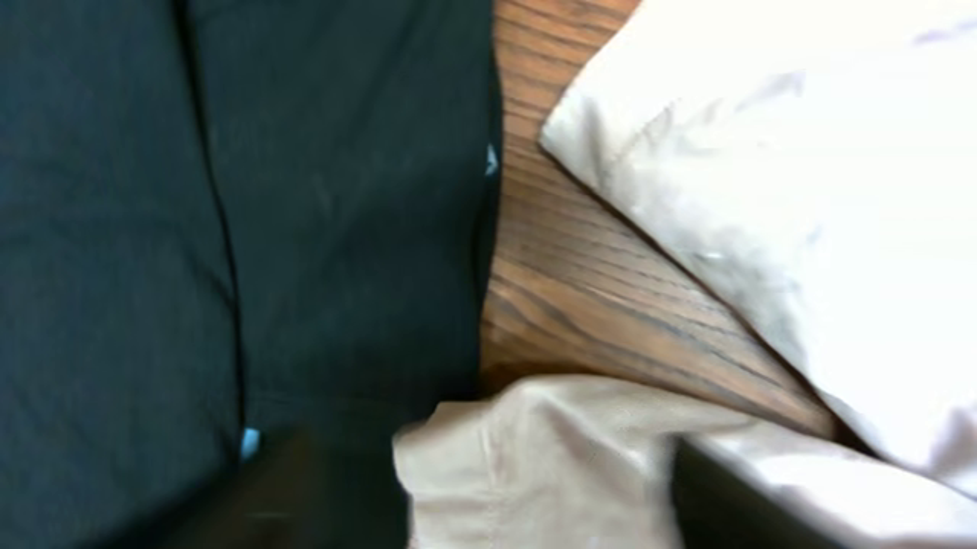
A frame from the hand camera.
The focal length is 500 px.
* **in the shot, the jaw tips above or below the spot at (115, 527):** above
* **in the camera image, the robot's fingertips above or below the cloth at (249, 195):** below
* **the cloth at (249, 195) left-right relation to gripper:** left
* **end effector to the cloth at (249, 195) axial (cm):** 8.0
